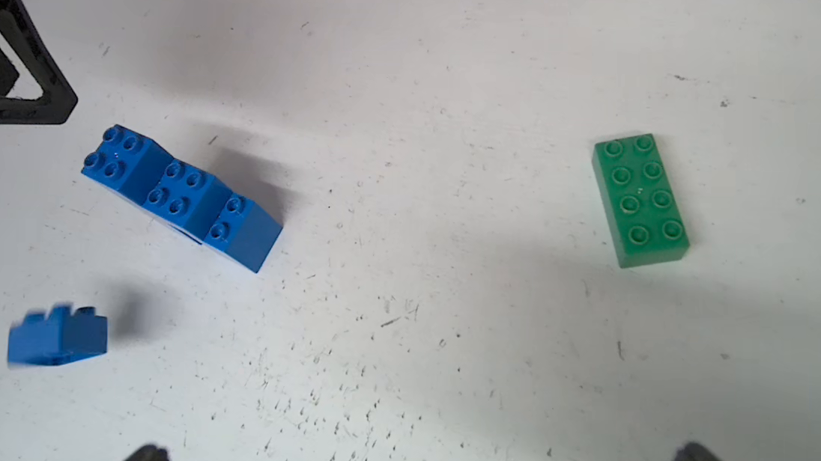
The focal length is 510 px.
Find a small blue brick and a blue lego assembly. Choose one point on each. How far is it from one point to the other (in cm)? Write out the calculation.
Small blue brick: at (241, 233), depth: about 29.2 cm
Blue lego assembly: at (67, 336), depth: about 26.4 cm
Offset in the image plane: about 9.4 cm
Depth offset = 29.2 - 26.4 = 2.8 cm
Distance = sqrt(offset in the image plane^2 + depth offset^2) = sqrt(9.4^2 + 2.8^2) = 9.8 cm
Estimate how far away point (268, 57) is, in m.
0.394
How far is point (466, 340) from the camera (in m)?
0.272
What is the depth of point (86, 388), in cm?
30.4
